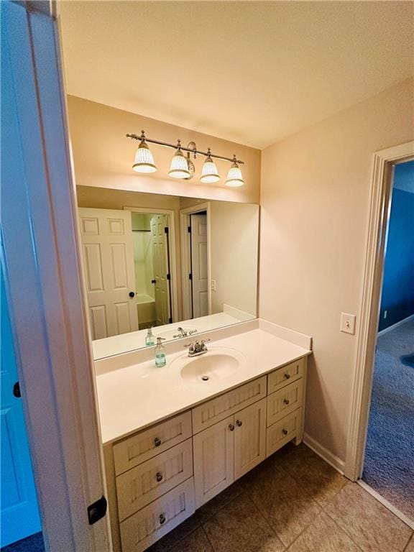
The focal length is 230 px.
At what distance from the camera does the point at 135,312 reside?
159 cm

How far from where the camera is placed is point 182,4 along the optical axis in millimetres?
748

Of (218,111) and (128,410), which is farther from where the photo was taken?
(218,111)

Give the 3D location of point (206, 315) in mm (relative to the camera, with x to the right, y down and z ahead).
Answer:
(-3, 330, 1901)

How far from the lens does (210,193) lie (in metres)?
1.67

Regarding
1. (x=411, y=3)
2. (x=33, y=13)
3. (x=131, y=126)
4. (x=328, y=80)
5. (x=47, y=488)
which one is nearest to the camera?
(x=33, y=13)

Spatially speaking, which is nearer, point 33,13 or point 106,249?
point 33,13

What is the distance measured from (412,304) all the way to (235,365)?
4.61 metres

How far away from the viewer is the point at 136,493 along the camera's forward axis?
1038 mm

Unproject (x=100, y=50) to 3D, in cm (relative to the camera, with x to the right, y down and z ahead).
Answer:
(-42, -90, 91)

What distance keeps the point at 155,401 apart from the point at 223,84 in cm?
160

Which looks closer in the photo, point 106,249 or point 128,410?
point 128,410

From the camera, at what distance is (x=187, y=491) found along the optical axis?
1.18 metres

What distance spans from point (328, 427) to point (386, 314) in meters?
3.04

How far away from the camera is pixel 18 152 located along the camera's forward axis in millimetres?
369

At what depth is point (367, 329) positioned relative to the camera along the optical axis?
4.42 feet

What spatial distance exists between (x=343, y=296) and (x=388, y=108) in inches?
40.5

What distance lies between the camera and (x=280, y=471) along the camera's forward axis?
1.57 metres

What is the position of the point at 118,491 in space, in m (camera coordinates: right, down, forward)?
(-0.38, 0.92, 0.98)

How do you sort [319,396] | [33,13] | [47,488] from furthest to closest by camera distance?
[319,396] → [47,488] → [33,13]

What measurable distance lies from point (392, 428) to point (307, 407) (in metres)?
0.83

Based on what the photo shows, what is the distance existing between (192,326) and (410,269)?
4442 millimetres

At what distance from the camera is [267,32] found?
85 centimetres
